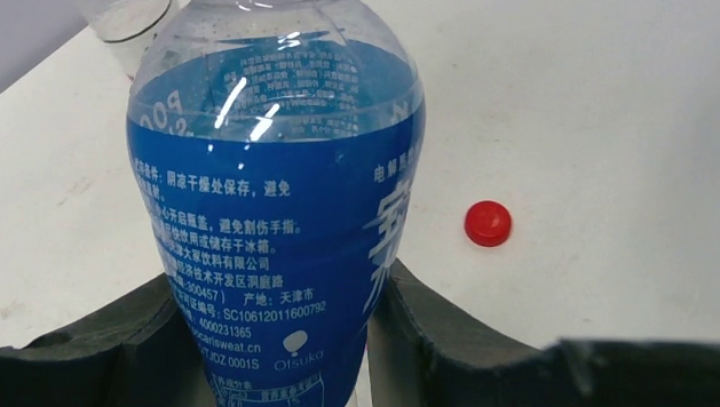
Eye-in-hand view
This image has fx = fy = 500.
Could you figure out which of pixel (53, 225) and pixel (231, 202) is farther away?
Pixel (53, 225)
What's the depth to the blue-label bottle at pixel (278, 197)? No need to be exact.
Approximately 0.07 m
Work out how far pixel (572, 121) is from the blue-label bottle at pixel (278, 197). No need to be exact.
Approximately 0.38 m
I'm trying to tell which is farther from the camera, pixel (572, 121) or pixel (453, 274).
Pixel (572, 121)
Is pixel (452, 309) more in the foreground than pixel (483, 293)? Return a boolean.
True
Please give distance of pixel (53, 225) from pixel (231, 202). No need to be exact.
Approximately 0.43 m
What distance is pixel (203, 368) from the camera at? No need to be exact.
Approximately 0.10 m
